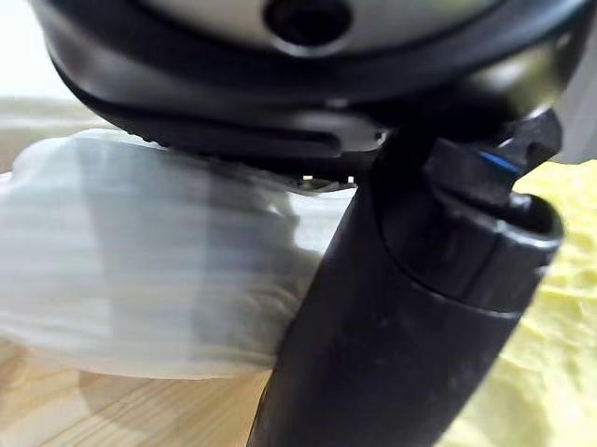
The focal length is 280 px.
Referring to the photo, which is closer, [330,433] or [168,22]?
[168,22]

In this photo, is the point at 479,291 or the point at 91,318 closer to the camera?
the point at 479,291

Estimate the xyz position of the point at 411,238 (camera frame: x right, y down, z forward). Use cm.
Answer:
(1.6, 0.0, 4.5)

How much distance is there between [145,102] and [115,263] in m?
0.05

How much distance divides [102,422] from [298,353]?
3.65 inches

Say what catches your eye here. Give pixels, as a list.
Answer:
- yellow leaf [549, 306]
- white cabbage stalk [140, 271]

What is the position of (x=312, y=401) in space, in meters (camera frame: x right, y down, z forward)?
(0.001, 0.036, 0.061)

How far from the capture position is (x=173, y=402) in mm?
119

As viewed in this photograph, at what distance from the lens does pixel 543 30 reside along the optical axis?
0.123ft

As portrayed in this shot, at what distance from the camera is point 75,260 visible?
76 mm

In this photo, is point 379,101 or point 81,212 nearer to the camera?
point 379,101

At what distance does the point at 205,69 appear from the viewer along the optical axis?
0.141 feet

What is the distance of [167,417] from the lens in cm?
11.4

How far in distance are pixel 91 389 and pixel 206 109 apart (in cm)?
12.0

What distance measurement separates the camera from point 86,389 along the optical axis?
107 mm

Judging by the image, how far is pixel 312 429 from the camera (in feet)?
0.20

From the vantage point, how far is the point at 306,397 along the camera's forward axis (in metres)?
0.06

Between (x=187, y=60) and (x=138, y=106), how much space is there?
1.7 cm
